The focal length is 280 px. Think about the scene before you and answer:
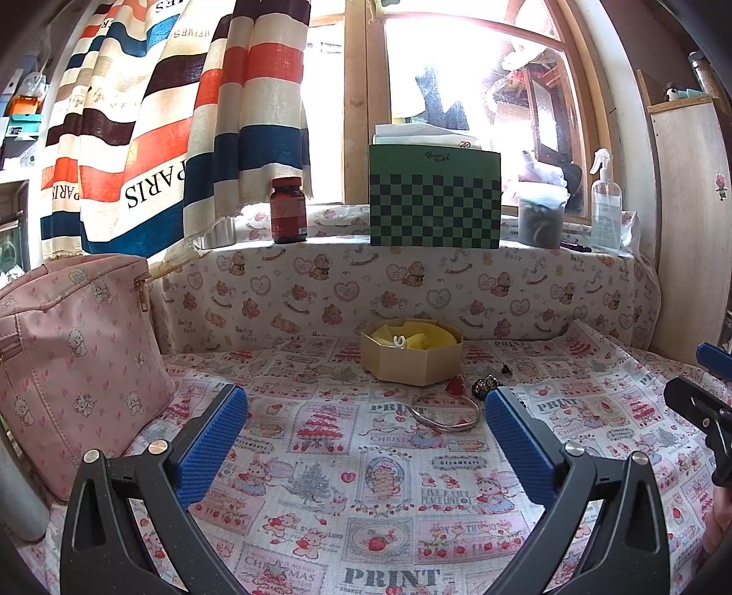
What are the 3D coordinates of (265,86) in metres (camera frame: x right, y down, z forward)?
(-0.138, -0.303, 0.283)

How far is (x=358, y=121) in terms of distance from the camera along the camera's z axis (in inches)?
18.31

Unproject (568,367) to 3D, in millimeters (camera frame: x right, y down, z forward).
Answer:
(272, 83, 295)

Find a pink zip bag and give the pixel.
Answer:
(69, 348)

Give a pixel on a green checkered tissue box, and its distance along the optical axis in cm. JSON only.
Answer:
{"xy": [435, 202], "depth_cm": 32.8}

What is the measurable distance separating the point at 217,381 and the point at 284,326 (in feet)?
0.523

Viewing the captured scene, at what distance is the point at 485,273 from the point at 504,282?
0.036 meters

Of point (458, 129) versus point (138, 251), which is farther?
point (458, 129)

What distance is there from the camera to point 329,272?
0.394m

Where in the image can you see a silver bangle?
(445, 414)

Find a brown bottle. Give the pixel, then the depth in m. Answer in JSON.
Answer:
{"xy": [288, 211], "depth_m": 0.390}

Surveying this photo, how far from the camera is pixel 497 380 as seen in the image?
29.6 cm

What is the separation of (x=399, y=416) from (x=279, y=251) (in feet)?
0.919

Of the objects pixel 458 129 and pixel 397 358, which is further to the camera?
pixel 458 129

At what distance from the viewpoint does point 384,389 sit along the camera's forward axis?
288 mm

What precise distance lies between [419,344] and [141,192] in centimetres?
47.2

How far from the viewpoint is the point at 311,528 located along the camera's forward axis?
0.136m

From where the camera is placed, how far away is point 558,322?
0.393 m

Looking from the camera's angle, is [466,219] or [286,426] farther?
[466,219]

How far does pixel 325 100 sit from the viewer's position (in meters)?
0.474

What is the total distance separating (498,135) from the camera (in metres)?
0.759

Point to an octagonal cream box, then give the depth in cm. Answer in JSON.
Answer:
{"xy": [411, 356], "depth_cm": 28.3}
